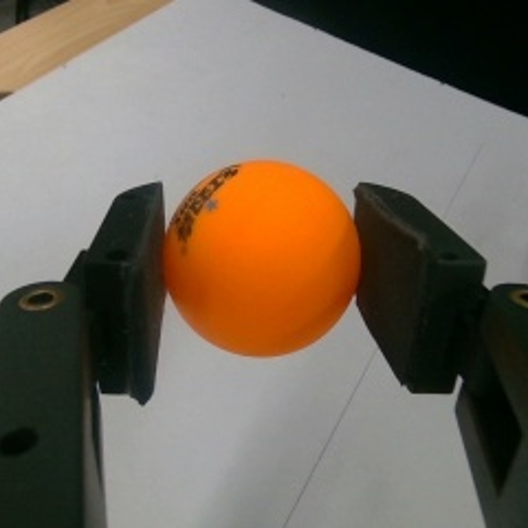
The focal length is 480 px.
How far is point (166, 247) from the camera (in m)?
0.11
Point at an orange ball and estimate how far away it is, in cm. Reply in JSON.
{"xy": [262, 254], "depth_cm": 9.8}
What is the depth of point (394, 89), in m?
0.40
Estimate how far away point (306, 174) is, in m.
0.11
